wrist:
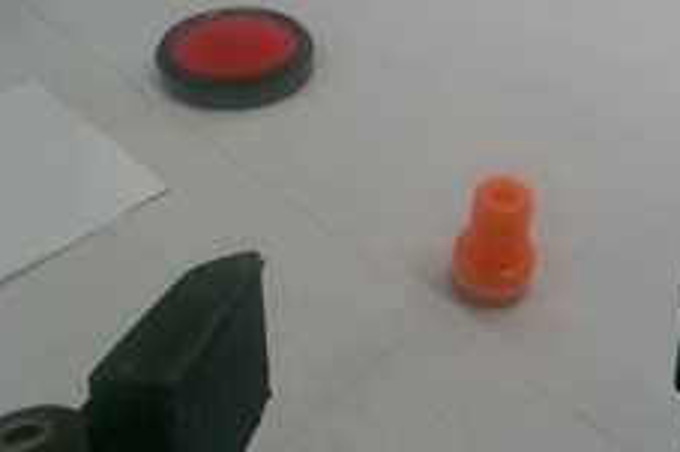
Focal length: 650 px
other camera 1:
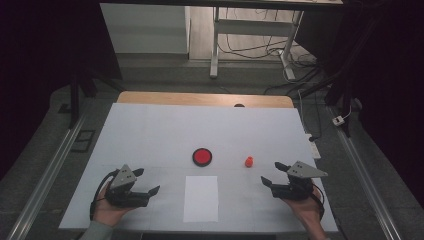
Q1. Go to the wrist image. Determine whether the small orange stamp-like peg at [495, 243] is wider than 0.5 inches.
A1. Yes

